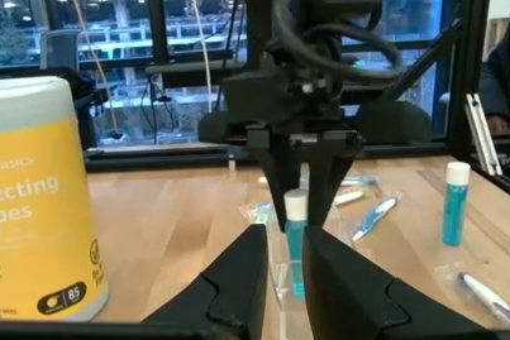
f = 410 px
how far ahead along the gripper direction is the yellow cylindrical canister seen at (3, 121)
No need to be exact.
19 centimetres

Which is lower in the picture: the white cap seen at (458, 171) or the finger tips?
the finger tips

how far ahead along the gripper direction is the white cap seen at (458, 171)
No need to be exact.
32 centimetres

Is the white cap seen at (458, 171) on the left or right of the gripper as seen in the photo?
right

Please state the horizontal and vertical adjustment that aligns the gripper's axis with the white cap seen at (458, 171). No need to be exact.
right by 22 centimetres, down by 10 centimetres

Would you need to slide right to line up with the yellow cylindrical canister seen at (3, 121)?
no

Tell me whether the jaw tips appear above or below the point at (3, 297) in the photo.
above

